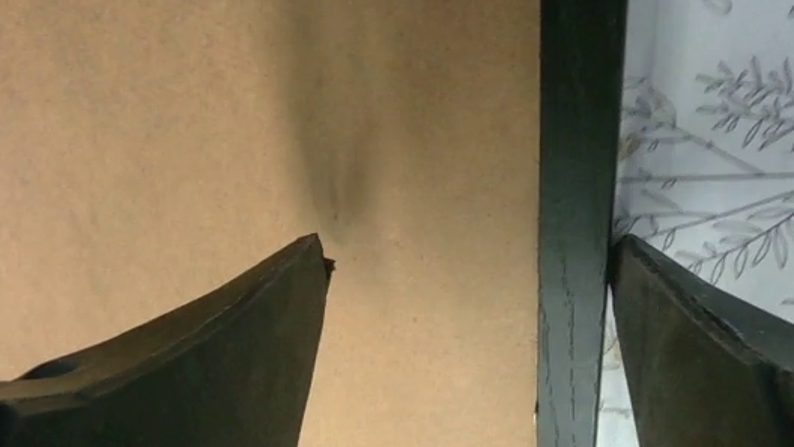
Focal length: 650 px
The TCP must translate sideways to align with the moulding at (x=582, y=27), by 2.2 cm right.
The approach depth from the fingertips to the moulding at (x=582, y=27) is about 1.9 cm.
